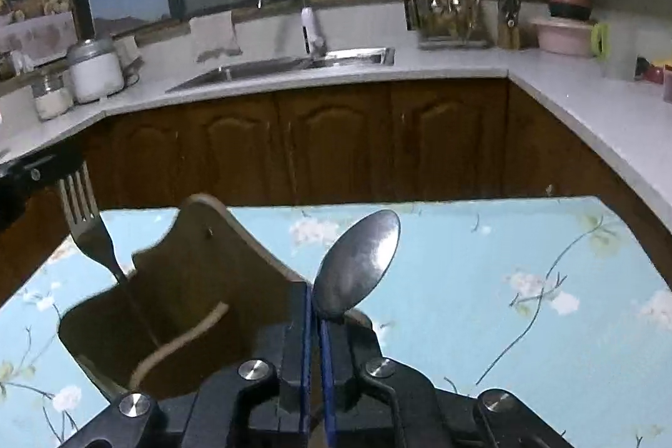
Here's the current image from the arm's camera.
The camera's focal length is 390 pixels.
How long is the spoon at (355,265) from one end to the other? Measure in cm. 3.9 centimetres.
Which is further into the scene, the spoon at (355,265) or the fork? The fork.
